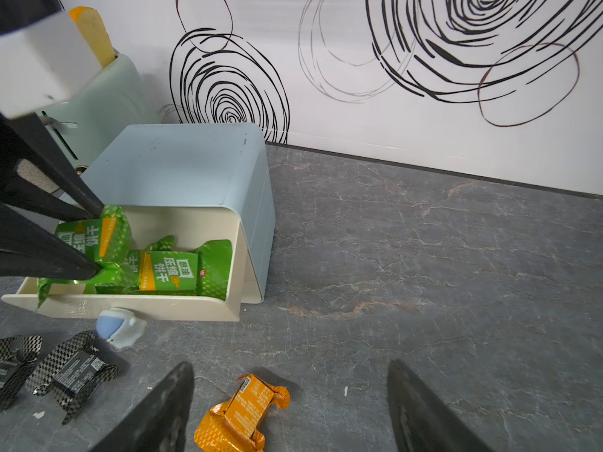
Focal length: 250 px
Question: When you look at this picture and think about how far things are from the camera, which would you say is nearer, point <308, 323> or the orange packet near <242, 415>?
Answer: the orange packet near <242, 415>

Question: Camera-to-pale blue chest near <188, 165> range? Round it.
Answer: 24cm

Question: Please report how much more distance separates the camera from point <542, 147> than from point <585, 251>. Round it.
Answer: 9cm

